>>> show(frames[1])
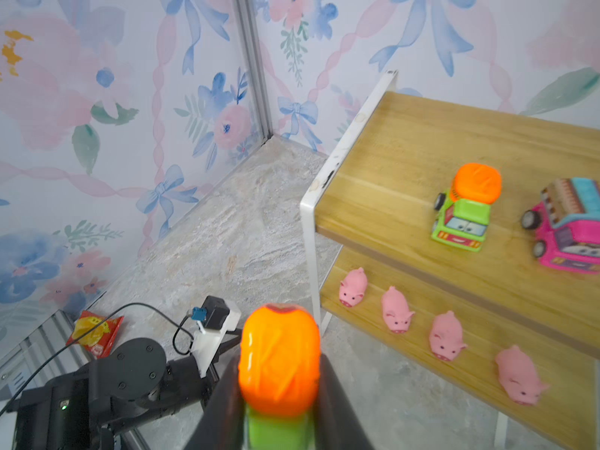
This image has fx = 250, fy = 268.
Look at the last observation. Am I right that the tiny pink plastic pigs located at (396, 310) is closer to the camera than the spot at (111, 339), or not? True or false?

True.

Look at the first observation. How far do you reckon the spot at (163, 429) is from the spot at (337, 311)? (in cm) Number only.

35.8

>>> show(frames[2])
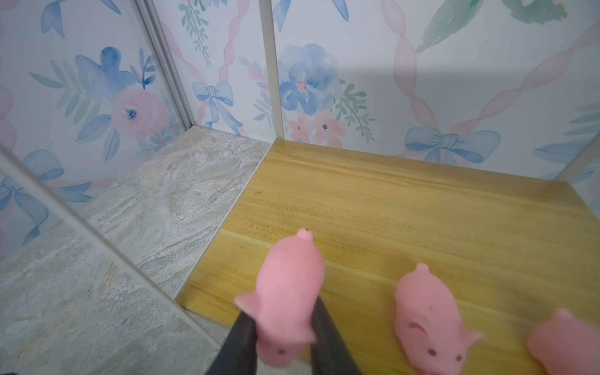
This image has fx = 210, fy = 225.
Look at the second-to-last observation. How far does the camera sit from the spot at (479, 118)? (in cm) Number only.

26.7

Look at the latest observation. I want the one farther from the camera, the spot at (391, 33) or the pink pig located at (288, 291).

spot at (391, 33)

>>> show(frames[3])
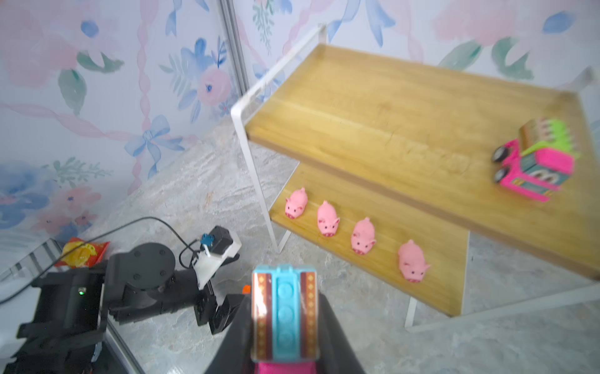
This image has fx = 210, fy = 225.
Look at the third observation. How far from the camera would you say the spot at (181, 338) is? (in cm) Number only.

40.8

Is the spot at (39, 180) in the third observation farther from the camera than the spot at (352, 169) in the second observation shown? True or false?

True.

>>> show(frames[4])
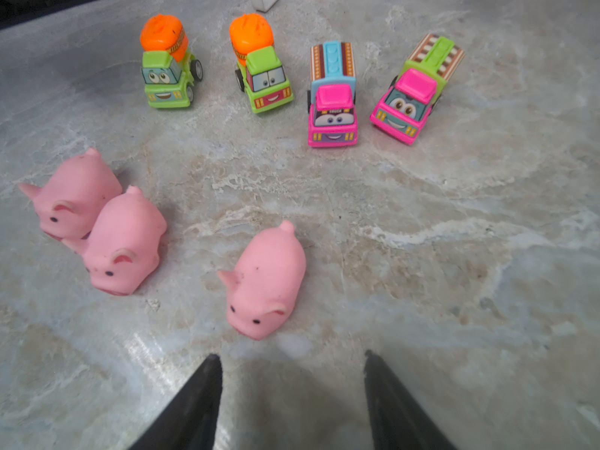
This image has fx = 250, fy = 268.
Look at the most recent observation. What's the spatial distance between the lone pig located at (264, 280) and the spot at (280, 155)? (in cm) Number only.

8.4

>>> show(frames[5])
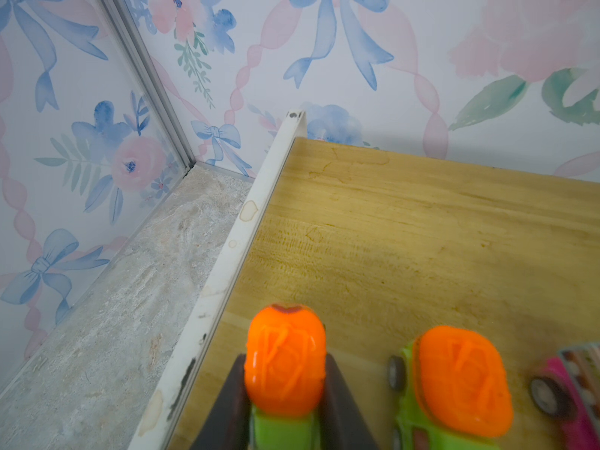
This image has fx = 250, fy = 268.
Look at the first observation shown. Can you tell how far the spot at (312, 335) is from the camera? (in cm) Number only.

7.9

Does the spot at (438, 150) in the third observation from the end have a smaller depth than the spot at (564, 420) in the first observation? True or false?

True.

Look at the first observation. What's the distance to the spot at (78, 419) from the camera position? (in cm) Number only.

24.3

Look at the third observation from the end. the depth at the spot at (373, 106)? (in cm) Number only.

22.5

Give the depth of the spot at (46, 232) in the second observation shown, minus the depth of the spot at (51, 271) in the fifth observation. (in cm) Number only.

-6.3

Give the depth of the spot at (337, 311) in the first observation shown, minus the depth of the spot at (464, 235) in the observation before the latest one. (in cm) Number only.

20.8

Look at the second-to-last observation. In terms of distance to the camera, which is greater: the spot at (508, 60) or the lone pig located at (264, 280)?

spot at (508, 60)

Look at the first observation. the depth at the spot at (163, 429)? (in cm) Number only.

40.9

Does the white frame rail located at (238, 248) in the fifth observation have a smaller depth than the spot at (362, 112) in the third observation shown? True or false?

True.

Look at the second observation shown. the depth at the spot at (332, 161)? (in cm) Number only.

23.5

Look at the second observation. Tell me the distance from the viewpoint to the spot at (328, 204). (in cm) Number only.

19.3

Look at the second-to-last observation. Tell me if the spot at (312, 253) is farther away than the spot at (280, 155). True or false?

False.

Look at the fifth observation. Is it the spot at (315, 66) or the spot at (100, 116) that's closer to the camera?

spot at (315, 66)

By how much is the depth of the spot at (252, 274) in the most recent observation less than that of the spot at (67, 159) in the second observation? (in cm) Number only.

31.1

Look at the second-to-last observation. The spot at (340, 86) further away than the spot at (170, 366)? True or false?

True.

